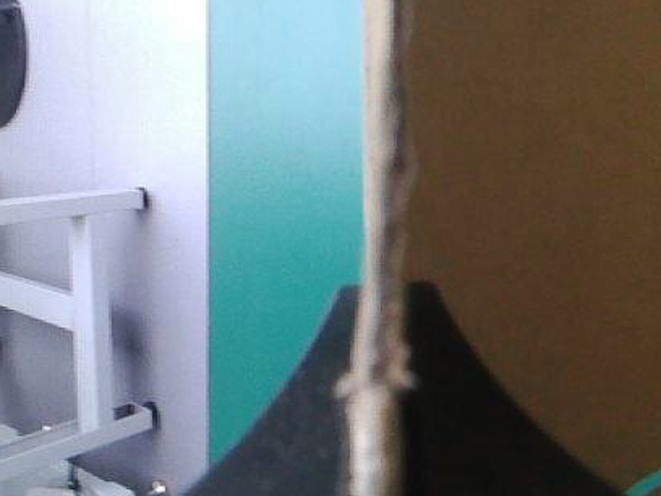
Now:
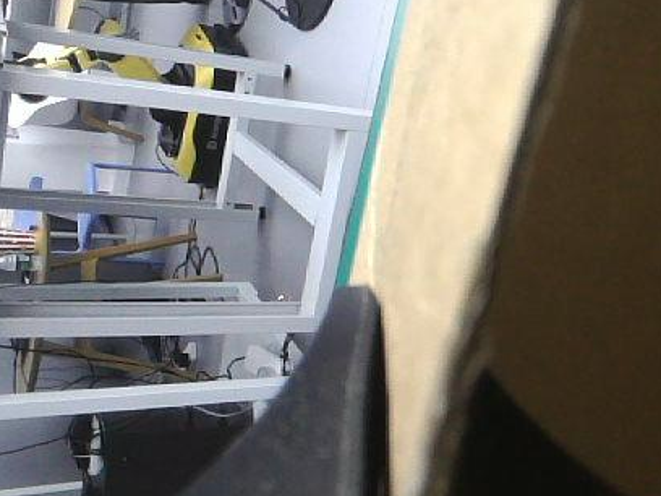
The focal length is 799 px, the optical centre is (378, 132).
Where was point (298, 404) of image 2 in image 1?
on the gripper
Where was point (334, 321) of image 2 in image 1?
on the gripper
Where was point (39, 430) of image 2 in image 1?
out of view
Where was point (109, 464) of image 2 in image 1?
out of view
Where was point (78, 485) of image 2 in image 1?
out of view
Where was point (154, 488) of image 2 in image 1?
out of view
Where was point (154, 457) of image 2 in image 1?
out of view
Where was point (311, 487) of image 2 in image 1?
on the gripper
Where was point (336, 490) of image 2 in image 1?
on the gripper
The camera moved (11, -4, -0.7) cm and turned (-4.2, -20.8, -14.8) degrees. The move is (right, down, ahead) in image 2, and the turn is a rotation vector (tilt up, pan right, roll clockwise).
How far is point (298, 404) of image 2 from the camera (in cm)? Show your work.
In image 1: it moves with the camera, so can't triangulate
Depth by eye ≈ 8.4 cm
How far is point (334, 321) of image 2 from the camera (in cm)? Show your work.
In image 1: it moves with the camera, so can't triangulate
Depth by eye ≈ 10.2 cm
